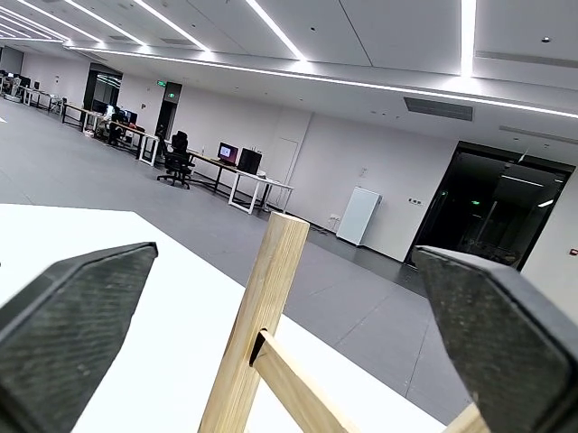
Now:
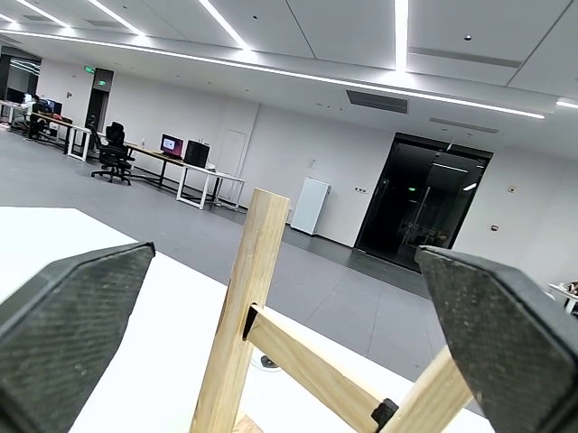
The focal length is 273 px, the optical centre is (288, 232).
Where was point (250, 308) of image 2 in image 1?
[259, 333]
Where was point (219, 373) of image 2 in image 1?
[223, 397]
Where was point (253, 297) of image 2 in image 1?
[263, 322]
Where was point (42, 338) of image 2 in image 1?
on the gripper
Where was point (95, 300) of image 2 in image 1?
on the gripper
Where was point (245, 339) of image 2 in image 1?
[251, 365]
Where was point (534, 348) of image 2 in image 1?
on the gripper
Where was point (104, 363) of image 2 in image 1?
on the gripper
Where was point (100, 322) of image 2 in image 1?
on the gripper
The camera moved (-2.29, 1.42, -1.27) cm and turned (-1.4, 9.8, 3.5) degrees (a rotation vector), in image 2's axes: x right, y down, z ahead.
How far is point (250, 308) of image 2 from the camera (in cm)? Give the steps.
Match in image 1: (259, 333)
Lens distortion: small
With the camera's turn undone = (259, 333) rotated by (1.4, -9.8, -3.5) degrees = (217, 332)
Disparity in x = 217 - 250 = -33 px
Pixels from centre = 217 - 288 = -71 px
Depth = (focal length × move right - pixels from centre × move ahead) / disparity = (273 × (-2.29) - (-71) × (-1.27)) / (-33) = (-625.17 - 90.17) / (-33) = -715.34 / (-33) = 21.7 cm
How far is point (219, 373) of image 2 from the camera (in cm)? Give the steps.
Match in image 1: (223, 397)
Lens distortion: small
With the camera's turn undone = (223, 397) rotated by (1.4, -9.8, -3.5) degrees = (183, 402)
Disparity in x = 183 - 219 = -36 px
Pixels from centre = 183 - 288 = -105 px
Depth = (focal length × move right - pixels from centre × move ahead) / disparity = (273 × (-2.29) - (-105) × (-1.27)) / (-36) = (-625.17 - 133.35) / (-36) = -758.52 / (-36) = 21.1 cm
